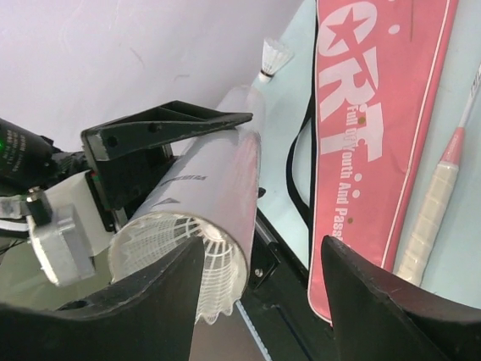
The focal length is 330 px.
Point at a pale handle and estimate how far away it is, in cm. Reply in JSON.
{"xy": [419, 246], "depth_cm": 37.6}
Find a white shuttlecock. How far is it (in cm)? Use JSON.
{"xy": [276, 54], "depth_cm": 62.6}
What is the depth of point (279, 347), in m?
0.500
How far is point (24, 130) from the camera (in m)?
0.259
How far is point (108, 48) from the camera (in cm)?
60.8
